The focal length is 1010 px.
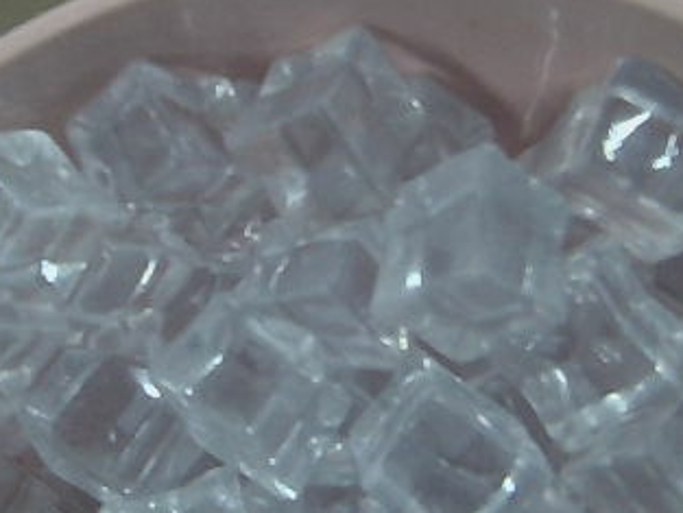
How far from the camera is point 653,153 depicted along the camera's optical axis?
0.155 meters

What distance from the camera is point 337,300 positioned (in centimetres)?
16.3

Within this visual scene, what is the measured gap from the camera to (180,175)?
0.159 metres

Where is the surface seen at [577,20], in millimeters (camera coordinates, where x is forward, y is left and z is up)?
(145, -33, 33)

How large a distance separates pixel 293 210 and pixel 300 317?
18mm

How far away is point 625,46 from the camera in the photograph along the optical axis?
14.6 cm

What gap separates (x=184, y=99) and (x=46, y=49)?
0.026m

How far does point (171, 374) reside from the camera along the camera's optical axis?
16.9cm

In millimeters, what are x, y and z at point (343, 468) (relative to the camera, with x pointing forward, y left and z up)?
(170, 0, -35)

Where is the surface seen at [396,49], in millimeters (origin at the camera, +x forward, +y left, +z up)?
(159, -9, 33)

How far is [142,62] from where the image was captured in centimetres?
14.9

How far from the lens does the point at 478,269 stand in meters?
0.153

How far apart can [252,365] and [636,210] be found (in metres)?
0.065

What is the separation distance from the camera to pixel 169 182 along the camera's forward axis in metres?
0.159

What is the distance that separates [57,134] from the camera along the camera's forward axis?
0.152 m

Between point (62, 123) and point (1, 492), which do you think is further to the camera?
point (1, 492)

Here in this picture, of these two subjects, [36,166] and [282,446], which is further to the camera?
[282,446]

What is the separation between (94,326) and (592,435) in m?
0.080

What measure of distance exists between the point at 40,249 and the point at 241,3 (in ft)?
0.159
